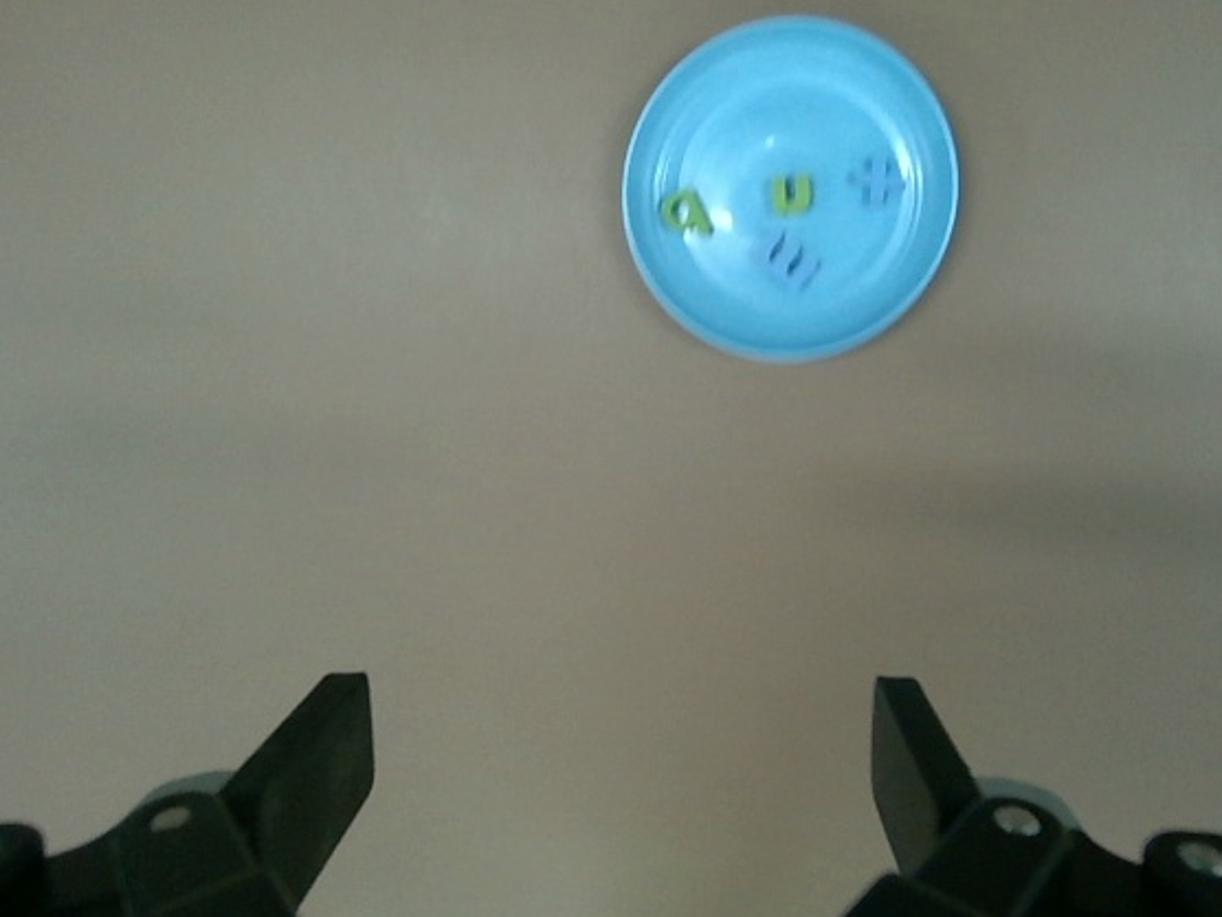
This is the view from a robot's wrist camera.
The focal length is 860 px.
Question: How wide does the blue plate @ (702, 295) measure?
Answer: Maybe 0.201 m.

